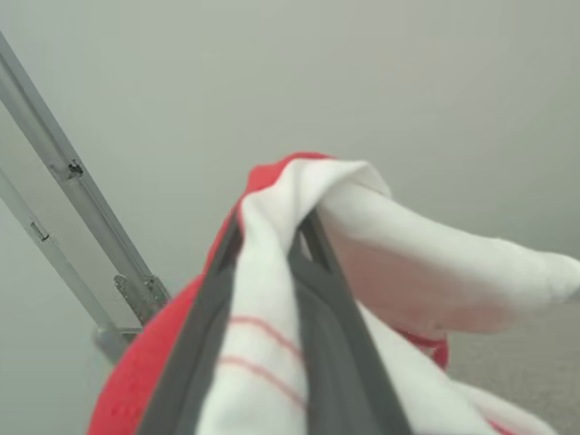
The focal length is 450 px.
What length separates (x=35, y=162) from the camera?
2.383ft

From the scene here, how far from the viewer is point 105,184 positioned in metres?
0.759

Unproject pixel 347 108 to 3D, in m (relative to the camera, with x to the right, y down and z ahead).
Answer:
(0.076, -0.142, 0.579)

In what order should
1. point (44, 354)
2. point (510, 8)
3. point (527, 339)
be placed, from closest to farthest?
point (527, 339) < point (510, 8) < point (44, 354)

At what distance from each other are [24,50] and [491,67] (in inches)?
25.43

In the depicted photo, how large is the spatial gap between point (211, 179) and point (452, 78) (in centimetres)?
36.8

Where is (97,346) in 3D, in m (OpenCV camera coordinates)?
(-0.339, 0.229, 0.802)

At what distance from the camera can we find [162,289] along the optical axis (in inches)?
34.40

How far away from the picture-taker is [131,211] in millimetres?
783

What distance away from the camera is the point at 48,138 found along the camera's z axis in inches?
28.16

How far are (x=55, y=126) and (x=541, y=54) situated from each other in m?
0.688

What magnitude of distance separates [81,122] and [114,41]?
160 millimetres

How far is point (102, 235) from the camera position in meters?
0.818

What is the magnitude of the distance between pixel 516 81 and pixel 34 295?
73.6cm

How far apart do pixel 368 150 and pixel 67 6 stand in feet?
1.494

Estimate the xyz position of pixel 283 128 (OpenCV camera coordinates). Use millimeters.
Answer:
(-8, -124, 617)

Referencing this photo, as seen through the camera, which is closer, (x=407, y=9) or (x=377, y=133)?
(x=407, y=9)

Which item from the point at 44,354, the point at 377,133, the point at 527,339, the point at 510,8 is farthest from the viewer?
the point at 44,354

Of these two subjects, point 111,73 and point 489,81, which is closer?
point 489,81

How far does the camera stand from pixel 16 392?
646mm

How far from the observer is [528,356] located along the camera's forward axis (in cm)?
37.5

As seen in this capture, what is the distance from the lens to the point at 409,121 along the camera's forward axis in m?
0.571

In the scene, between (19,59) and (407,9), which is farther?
(19,59)
